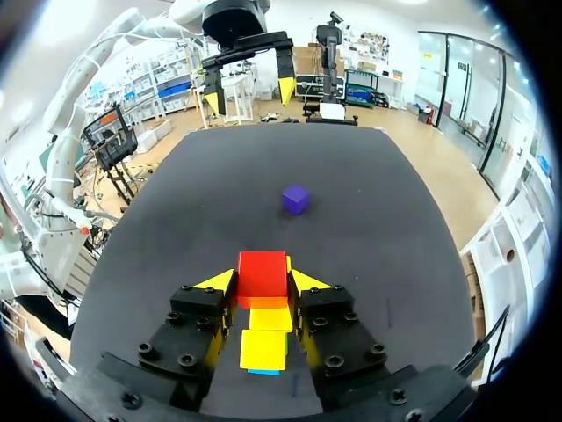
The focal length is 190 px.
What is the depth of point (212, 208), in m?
0.315
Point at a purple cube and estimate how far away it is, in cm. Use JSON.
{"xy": [295, 195], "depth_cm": 28.1}
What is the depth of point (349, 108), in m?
2.927
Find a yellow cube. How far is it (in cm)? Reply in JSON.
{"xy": [262, 351], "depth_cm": 9.5}
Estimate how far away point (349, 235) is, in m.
0.253
